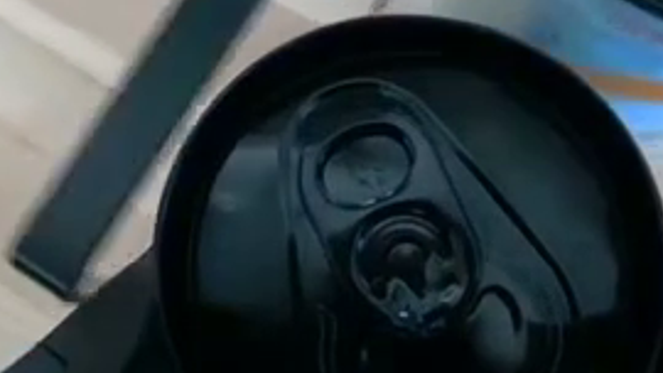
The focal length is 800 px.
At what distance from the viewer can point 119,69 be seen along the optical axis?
0.296 m

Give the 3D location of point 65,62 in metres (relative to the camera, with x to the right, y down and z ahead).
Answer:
(-0.100, -0.046, 0.296)

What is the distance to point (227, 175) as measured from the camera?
8.8cm

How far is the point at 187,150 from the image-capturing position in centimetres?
8.5

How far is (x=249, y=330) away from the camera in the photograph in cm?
8.5

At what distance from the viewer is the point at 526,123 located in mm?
87

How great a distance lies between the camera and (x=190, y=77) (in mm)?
108

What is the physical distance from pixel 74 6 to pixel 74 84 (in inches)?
1.23

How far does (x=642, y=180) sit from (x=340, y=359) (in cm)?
3.6

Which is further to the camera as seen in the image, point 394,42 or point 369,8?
point 369,8

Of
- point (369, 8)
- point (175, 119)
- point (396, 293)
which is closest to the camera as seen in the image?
point (396, 293)

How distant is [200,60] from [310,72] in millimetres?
26

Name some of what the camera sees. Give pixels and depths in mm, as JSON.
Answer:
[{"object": "black-topped can", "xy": [416, 290], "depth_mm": 84}]

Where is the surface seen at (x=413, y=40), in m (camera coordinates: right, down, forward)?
(0.009, -0.016, 0.088)

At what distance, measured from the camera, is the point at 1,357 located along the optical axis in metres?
0.276

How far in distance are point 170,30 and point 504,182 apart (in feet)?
0.169

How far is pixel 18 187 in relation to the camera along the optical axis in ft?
0.943

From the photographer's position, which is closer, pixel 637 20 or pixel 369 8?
pixel 637 20
